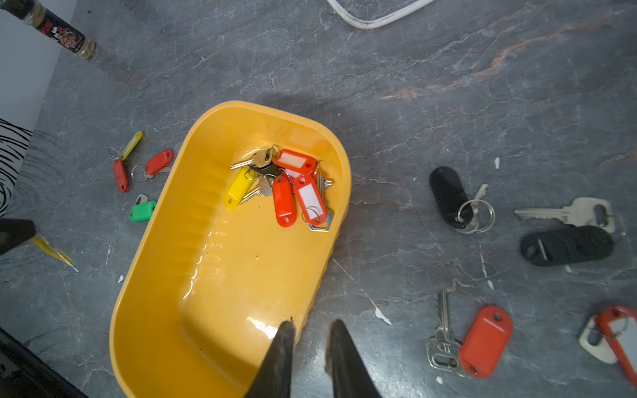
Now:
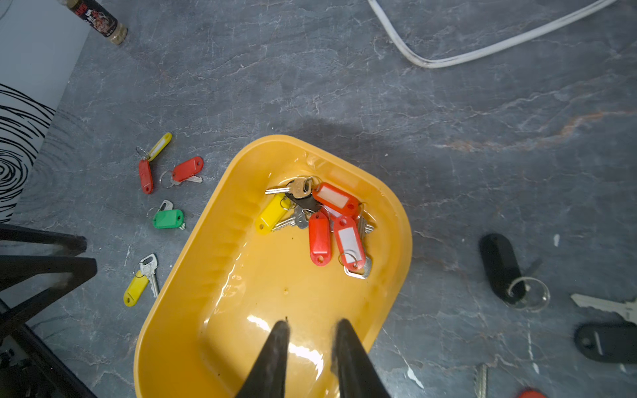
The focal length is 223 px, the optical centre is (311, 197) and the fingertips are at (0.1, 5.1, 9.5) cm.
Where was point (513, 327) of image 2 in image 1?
[467, 251]
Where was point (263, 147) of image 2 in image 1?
[218, 116]
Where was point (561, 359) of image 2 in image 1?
[512, 271]
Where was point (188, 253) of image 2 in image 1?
[153, 231]
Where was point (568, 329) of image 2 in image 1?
[515, 243]
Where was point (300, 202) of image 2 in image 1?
[263, 171]
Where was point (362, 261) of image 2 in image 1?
[324, 215]
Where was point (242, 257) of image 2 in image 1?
[213, 233]
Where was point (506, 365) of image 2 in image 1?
[463, 287]
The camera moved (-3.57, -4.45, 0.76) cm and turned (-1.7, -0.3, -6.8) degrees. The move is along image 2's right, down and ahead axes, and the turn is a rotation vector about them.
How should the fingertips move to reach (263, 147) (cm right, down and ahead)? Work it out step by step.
In image 1: (218, 116)
Lens distortion: small
Without the rotation = (218, 116) rotated by (1.7, 0.3, 6.8) degrees = (229, 98)
Parallax in y = 98 - 147 = -49 px
Pixels from centre = 98 - 197 = -99 px
Depth = (focal length * move down - pixels from centre * move ahead) / parallax = (223 * (-4.45) - (-99) * 0.76) / (-49) = (-992.35 - (-75.24)) / (-49) = -917.11 / (-49) = 18.7 cm
Right of the camera ≈ -4.0 cm
Down from the camera ≈ -3.9 cm
Offset = (right, down, depth) - fingertips = (-4.0, -3.9, 18.7) - (0.1, 5.1, 9.5) = (-4.1, -9.0, 9.2) cm
Is that point where the fingertips would close? no
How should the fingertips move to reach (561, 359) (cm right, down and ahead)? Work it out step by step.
In image 1: (512, 271)
Lens distortion: small, but non-square pixels can throw off triangulation
Depth ≈ 16.0 cm
Right of the camera ≈ 17.9 cm
Down from the camera ≈ 10.8 cm
Offset = (right, down, depth) - fingertips = (17.9, 10.8, 16.0) - (0.1, 5.1, 9.5) = (17.8, 5.7, 6.5) cm
Is that point where the fingertips would close? no
